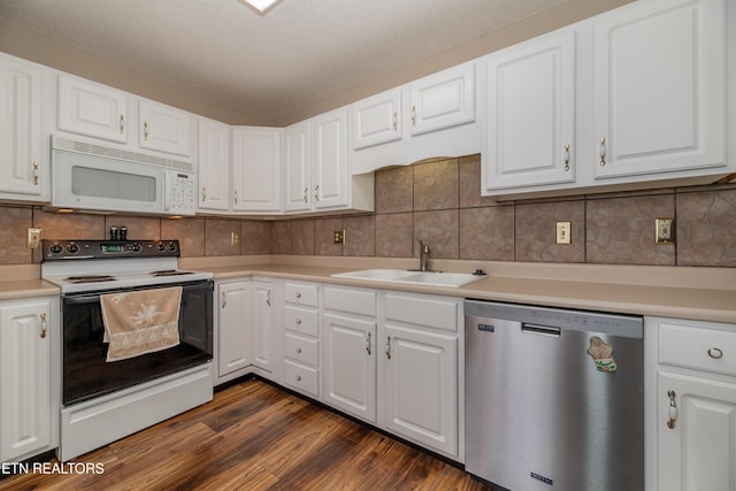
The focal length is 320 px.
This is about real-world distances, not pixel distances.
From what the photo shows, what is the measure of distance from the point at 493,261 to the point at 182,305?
2014 mm

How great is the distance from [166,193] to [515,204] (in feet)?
7.69

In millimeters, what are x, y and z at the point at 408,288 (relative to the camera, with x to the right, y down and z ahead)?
(210, 219, 1651)

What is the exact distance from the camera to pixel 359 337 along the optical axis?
1.88 m

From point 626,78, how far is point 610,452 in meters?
1.49

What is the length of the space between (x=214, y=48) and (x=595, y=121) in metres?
2.31

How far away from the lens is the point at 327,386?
2055 mm

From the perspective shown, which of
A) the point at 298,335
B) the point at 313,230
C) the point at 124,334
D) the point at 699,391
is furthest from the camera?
the point at 313,230

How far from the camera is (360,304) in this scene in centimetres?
186

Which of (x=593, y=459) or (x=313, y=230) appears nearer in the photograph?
(x=593, y=459)

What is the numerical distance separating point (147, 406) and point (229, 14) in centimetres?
235

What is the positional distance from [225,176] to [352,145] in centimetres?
114

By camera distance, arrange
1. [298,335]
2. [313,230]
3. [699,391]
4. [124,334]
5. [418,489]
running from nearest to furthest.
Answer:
[699,391] → [418,489] → [124,334] → [298,335] → [313,230]

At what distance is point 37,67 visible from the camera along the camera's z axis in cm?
176

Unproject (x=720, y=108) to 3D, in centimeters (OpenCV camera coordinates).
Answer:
(132, -51, 120)

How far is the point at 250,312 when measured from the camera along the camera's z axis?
2510 millimetres

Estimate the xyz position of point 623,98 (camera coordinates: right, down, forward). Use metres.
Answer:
(1.09, -0.63, 1.37)

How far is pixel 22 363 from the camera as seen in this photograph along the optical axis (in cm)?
153

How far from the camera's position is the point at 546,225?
1830 millimetres

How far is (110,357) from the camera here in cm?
175

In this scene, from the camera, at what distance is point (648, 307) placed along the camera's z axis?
1.10 meters

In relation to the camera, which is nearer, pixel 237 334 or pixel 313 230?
pixel 237 334

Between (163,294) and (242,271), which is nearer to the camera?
(163,294)
